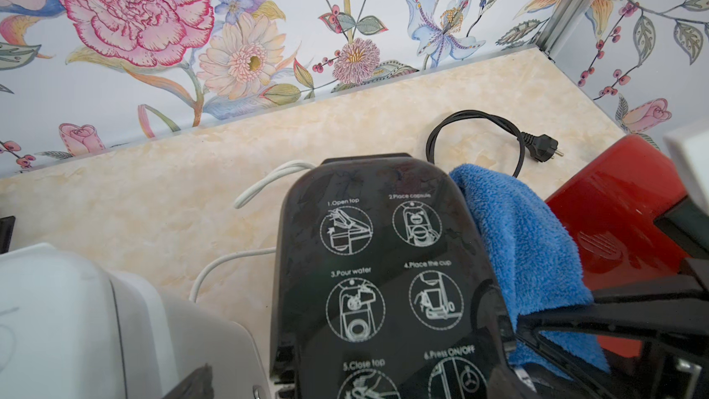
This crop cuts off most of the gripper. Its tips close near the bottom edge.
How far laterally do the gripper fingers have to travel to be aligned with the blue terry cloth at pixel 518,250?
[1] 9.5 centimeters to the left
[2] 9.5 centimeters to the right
[2] 9.5 centimeters to the right
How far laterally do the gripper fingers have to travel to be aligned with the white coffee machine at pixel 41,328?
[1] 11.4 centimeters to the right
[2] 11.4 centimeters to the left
[2] 11.4 centimeters to the left
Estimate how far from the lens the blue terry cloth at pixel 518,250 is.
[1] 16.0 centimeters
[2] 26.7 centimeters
[1] 16.0 centimeters
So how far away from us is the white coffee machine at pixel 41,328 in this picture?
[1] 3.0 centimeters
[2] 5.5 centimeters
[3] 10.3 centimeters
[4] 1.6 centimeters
[3] 10.3 centimeters
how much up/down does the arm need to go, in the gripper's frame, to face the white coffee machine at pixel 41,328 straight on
1.0 centimeters up
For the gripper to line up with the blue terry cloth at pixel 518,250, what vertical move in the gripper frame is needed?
0.4 centimeters up
